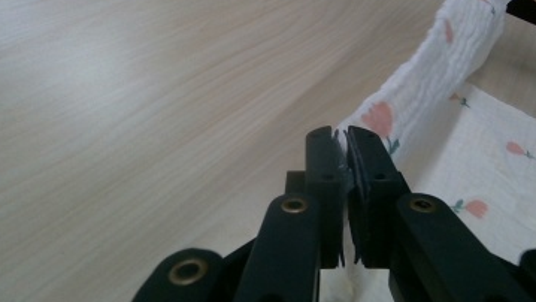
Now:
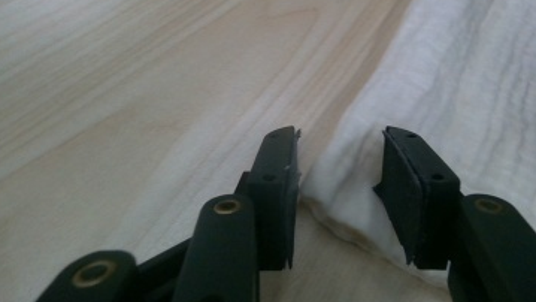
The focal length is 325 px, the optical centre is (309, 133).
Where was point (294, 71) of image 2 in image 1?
hidden
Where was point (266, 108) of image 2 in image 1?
hidden
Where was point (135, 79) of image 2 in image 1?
[223, 206]
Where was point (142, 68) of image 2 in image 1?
[227, 199]
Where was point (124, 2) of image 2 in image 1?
[215, 158]
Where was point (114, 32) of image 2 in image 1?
[211, 177]
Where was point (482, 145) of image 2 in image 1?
hidden
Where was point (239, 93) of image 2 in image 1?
hidden
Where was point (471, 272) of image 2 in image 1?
on the gripper
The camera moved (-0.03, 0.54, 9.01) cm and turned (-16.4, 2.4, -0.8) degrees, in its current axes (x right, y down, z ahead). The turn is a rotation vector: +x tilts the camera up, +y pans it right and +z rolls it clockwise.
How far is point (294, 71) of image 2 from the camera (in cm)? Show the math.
In image 1: hidden, so can't triangulate
Estimated depth ≈ 13.3 cm
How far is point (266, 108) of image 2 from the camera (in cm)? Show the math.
In image 1: hidden, so can't triangulate
Estimated depth ≈ 12.3 cm
